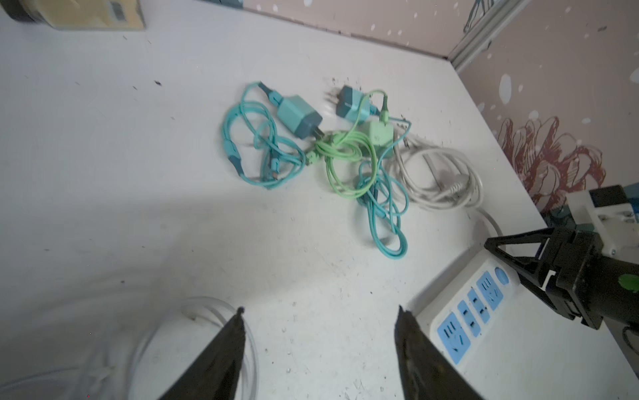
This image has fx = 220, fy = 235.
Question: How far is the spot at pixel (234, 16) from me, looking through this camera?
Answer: 344 millimeters

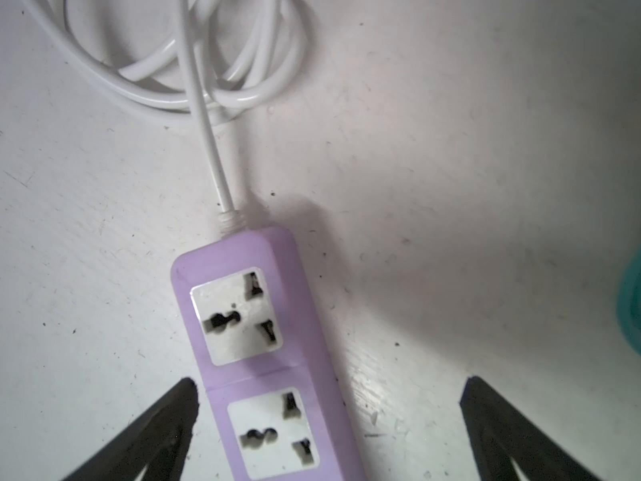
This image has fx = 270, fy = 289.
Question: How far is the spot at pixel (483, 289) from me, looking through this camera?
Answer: 126 millimeters

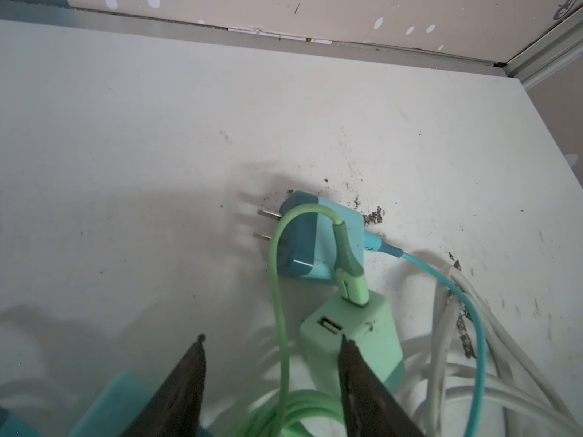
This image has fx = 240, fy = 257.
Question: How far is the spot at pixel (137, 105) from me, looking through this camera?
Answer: 137 millimeters

